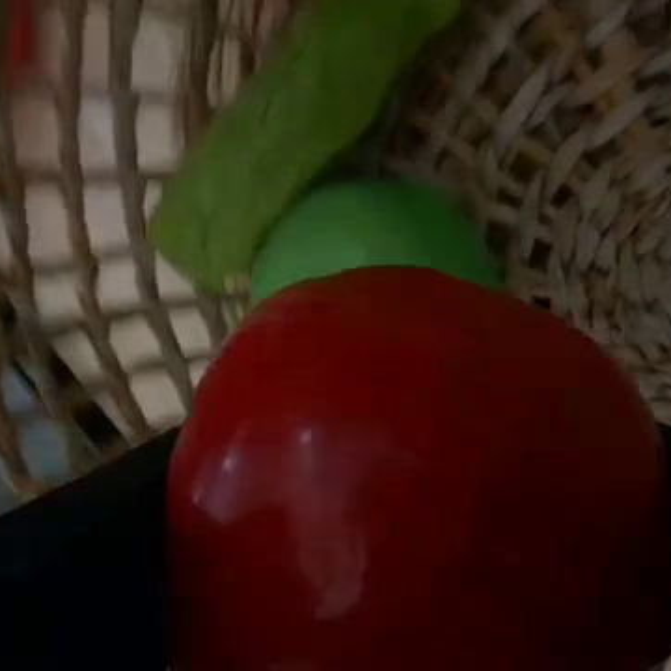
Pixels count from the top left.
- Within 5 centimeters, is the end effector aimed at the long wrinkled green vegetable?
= No
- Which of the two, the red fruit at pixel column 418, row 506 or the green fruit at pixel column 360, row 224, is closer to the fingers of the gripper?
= red fruit
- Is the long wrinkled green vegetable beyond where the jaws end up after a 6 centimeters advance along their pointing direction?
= Yes
